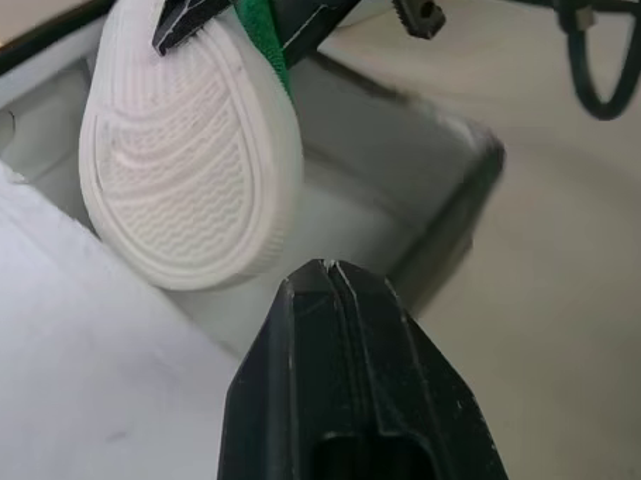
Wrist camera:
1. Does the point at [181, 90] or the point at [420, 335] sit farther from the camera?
The point at [181, 90] is the farther one.
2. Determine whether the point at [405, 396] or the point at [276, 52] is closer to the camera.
That would be the point at [405, 396].
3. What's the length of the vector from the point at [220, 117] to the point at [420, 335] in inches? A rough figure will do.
roughly 4 in
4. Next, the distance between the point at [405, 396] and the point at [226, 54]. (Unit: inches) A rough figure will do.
My estimate is 5 in.
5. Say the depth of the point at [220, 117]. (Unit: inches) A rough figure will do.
It's roughly 6 in from the lens.
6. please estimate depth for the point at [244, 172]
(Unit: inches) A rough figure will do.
6 in.
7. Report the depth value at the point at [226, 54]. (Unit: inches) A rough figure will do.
I'd say 6 in.
